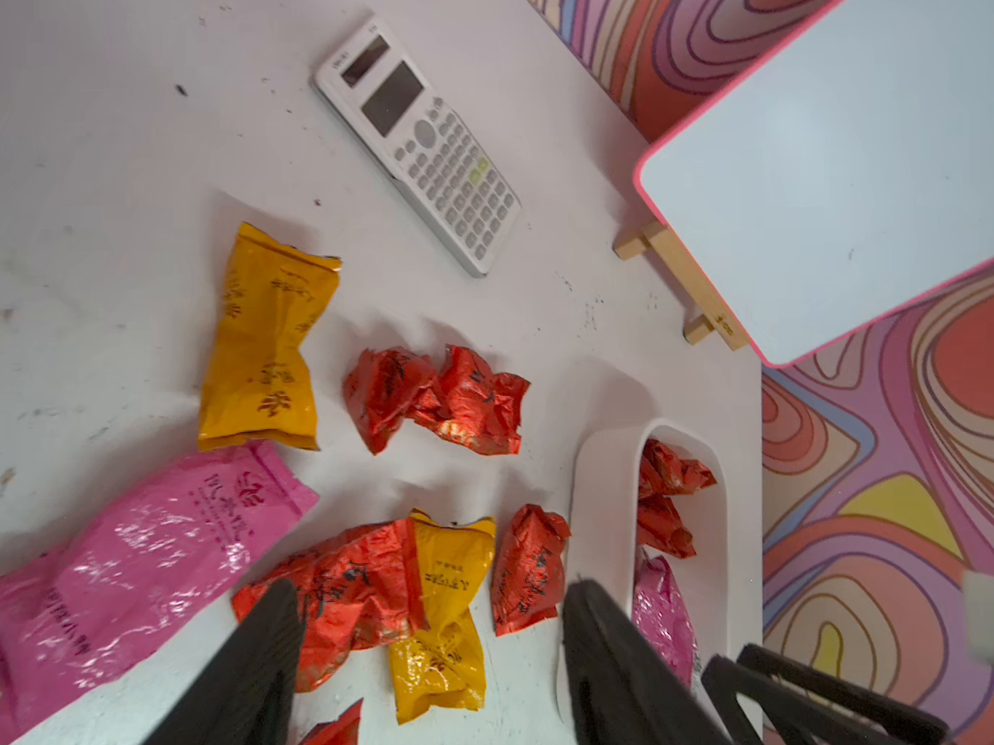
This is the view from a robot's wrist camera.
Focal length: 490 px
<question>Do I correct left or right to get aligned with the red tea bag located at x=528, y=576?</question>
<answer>right</answer>
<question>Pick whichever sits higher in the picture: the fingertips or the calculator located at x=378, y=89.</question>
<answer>The calculator located at x=378, y=89</answer>
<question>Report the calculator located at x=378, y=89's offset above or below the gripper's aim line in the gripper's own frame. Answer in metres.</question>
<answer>0.077 up</answer>
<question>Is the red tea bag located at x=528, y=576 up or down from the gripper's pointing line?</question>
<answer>down</answer>
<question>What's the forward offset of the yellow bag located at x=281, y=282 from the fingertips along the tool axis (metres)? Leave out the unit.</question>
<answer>0.153</answer>
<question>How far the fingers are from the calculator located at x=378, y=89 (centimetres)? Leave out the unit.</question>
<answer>30.5</answer>
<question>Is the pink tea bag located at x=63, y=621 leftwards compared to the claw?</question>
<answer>Yes</answer>
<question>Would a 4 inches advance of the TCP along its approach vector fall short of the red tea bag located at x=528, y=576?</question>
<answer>Yes</answer>
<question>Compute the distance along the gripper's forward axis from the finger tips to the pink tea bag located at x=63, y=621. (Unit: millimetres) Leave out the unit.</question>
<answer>53</answer>
